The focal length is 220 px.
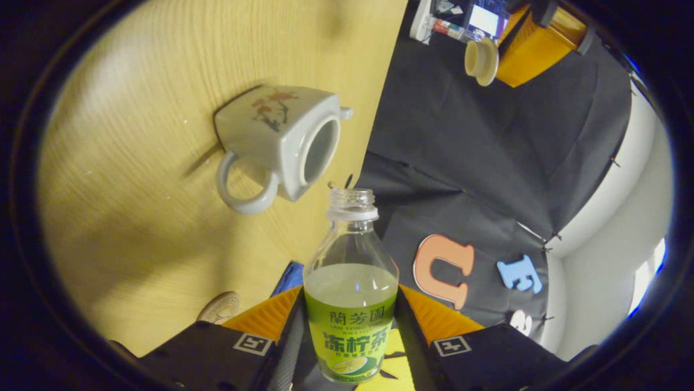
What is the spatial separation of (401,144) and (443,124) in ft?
0.85

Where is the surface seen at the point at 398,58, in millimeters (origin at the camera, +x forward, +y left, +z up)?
(853, -257, 795)

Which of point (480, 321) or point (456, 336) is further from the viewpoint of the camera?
point (480, 321)

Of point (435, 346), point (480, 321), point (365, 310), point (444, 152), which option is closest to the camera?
point (435, 346)

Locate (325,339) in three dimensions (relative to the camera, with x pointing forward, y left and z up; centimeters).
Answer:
(10.6, 1.5, -10.3)

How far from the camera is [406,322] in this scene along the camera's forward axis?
0.315ft

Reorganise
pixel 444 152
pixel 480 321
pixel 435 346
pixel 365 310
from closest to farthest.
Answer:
1. pixel 435 346
2. pixel 365 310
3. pixel 480 321
4. pixel 444 152

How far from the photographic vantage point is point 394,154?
854 mm

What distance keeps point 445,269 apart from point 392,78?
3.392ft

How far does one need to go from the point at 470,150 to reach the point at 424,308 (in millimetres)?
975

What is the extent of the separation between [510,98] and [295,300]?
135.9 centimetres

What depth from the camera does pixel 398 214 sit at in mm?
787

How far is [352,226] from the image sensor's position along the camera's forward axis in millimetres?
120

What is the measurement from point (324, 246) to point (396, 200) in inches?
30.24

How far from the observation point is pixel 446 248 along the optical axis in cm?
74.9

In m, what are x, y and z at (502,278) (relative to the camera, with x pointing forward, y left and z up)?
(0.726, -0.718, -0.444)

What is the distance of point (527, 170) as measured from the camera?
84.4 centimetres

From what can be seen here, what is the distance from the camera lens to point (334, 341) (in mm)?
102

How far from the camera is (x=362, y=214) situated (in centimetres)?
12.0

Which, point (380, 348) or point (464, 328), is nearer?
point (464, 328)

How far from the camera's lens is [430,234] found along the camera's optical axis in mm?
770

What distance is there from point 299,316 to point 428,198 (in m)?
0.86

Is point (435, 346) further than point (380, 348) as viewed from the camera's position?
No
